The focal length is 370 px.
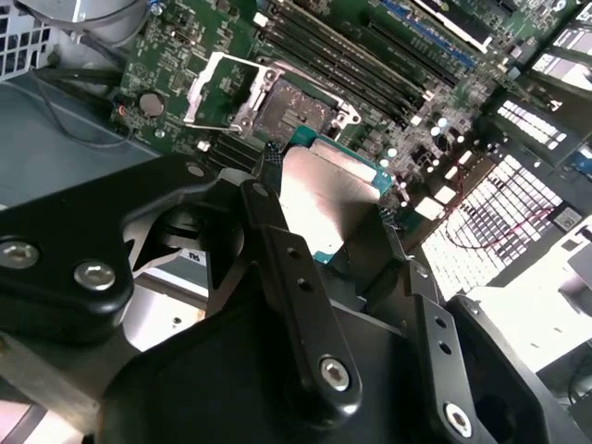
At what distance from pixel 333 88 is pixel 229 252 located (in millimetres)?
244

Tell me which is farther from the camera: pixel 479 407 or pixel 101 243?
pixel 479 407

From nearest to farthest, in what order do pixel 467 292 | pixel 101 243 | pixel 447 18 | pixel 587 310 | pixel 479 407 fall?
pixel 101 243, pixel 479 407, pixel 447 18, pixel 467 292, pixel 587 310

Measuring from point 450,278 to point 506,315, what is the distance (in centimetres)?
26.4

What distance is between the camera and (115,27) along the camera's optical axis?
0.300 meters

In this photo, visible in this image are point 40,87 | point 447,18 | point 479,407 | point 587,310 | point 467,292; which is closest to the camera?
point 479,407

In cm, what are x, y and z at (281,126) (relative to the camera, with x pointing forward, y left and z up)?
(32.8, 1.1, 8.4)

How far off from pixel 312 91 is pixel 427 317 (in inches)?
10.20

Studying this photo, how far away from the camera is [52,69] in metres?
0.309

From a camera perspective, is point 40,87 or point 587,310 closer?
point 40,87

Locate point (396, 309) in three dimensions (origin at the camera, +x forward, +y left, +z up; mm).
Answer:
(105, -29, -26)

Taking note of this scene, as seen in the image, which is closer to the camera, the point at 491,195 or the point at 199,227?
the point at 199,227

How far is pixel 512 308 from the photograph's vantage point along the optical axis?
0.485 meters

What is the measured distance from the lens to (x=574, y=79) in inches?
12.32

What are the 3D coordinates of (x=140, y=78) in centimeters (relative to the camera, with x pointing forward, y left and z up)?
(30.9, 13.1, 12.1)

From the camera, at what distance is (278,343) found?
0.226 ft

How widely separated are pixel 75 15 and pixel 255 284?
0.220 meters

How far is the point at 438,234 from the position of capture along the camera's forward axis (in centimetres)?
34.0

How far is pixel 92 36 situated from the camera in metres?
0.304

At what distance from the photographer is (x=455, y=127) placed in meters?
0.328

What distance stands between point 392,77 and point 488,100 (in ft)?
0.292

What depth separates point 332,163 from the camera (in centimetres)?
14.0

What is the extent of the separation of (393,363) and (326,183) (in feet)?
0.260
